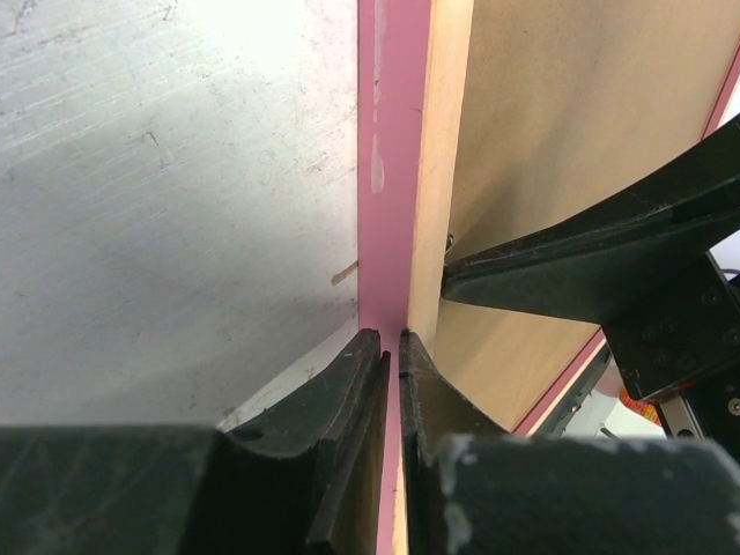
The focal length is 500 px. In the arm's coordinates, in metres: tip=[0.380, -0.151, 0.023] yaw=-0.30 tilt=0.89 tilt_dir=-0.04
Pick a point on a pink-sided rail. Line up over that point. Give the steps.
Pink-sided rail: pixel (563, 382)
Spot straight below the gripper: (354, 318)
Gap right in the image: about 0.195 m
Gap up in the image: about -0.196 m
Image right, in the arm's axes = (cos(yaw), sin(yaw)) = (cos(-0.30), sin(-0.30)) = (0.955, -0.296)
Image up, in the arm's axes = (-sin(yaw), cos(yaw)) = (0.296, 0.955)
Move = gap right * image right + gap up * image up = 0.195 * (0.955, -0.296) + (-0.196) * (0.296, 0.955) = (0.128, -0.245) m
Target = tip + move = (0.380, -0.151) + (0.128, -0.245) = (0.508, -0.396) m
Distance to move = sqrt(0.128^2 + (-0.245)^2) = 0.276 m
Lined up before the move (within 0.02 m)? 0.276 >= 0.02, so no
